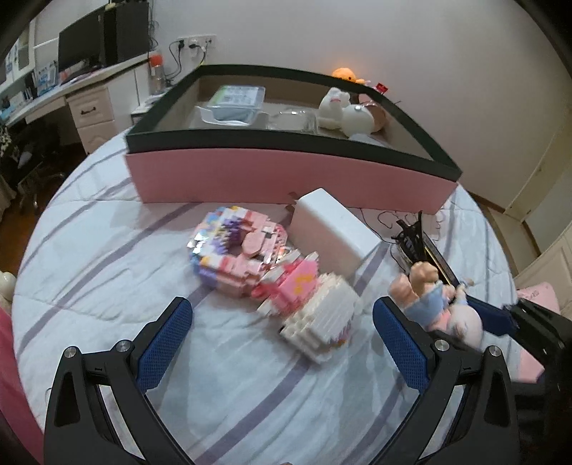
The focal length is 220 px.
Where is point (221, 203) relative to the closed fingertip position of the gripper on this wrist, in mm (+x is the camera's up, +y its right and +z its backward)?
(58, -43, -27)

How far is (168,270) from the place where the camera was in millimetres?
118

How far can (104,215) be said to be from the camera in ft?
0.43

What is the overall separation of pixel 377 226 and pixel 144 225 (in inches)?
6.98

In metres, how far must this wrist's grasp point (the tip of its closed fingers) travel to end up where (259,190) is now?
0.07

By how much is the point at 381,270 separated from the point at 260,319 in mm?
89

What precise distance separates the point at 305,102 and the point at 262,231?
27.5 cm

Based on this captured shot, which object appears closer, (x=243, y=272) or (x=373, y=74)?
(x=243, y=272)

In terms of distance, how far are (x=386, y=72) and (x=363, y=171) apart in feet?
4.55

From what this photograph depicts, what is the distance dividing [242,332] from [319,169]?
0.11m

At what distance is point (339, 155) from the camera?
13.4 cm

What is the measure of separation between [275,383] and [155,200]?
147 mm

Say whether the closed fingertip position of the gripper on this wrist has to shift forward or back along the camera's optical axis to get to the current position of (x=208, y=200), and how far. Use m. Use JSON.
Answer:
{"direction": "forward", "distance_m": 0.024}

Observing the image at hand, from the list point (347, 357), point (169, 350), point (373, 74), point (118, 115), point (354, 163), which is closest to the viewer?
point (169, 350)

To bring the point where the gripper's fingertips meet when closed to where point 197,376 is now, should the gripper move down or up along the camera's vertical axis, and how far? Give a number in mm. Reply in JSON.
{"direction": "down", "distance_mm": 34}

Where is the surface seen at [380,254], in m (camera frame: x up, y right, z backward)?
(-0.014, 0.074, -0.151)

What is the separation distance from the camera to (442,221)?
0.19 meters

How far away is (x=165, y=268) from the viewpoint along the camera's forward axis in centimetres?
11.9

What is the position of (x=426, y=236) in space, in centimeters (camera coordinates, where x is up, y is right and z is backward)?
(-0.1, 10.8, -13.8)

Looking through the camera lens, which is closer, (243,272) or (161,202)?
(243,272)

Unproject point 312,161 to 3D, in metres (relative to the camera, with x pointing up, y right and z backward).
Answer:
(0.047, 0.021, -0.135)

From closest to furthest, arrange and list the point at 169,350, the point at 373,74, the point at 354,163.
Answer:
1. the point at 169,350
2. the point at 354,163
3. the point at 373,74

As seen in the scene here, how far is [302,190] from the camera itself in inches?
6.12

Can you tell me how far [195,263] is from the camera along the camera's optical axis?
0.11 metres

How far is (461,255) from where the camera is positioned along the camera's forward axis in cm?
16.2

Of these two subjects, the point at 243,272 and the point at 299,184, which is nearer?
the point at 243,272

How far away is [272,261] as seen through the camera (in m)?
0.11
